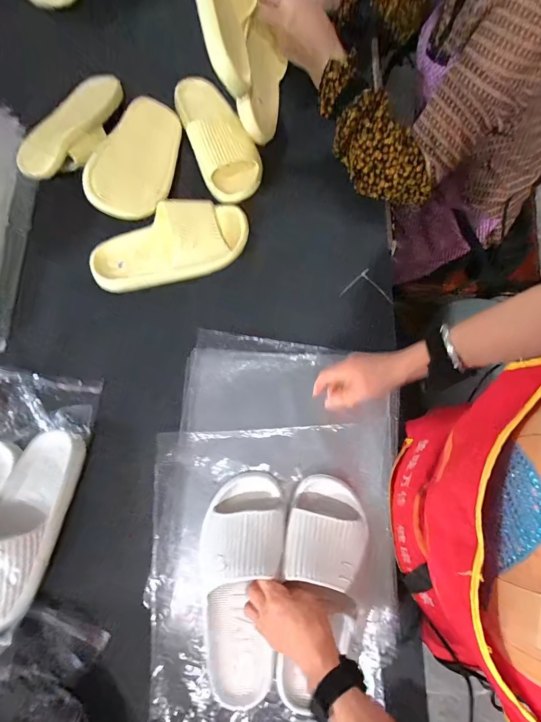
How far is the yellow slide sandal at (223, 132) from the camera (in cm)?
62.5
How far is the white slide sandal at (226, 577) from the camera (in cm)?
45.1
